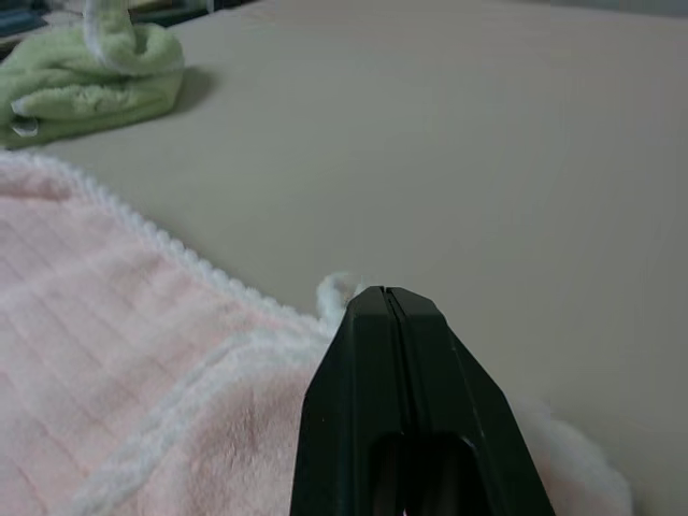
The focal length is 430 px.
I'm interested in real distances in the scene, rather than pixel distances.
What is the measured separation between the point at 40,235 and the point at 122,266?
6.5 centimetres

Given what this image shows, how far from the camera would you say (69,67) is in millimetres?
360

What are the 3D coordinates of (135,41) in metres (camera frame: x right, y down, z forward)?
(-0.176, -0.190, 0.369)

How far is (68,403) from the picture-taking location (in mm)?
156

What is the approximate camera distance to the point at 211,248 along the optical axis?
229 millimetres

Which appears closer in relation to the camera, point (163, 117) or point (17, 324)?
point (17, 324)

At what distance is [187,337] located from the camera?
0.172 metres

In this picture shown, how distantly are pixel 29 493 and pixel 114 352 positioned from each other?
53 mm

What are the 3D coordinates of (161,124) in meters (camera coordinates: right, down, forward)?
(-0.153, -0.118, 0.371)

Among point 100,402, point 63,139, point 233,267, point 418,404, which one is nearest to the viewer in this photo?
point 418,404

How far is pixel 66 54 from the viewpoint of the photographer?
358mm

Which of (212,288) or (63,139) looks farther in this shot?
(63,139)

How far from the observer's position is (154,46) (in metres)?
0.370

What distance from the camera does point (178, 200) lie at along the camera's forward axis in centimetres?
27.3

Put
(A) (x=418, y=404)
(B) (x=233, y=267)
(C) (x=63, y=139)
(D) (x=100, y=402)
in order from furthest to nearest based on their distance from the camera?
(C) (x=63, y=139), (B) (x=233, y=267), (D) (x=100, y=402), (A) (x=418, y=404)

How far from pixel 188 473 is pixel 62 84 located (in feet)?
1.249

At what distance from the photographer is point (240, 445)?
106 mm

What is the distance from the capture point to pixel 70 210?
242mm

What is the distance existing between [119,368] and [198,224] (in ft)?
0.349

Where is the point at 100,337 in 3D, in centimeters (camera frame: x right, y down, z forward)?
(-10.1, 3.4, 18.0)

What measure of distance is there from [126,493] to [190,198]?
193mm

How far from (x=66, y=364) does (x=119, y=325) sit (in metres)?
0.025

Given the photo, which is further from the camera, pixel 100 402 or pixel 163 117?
pixel 163 117
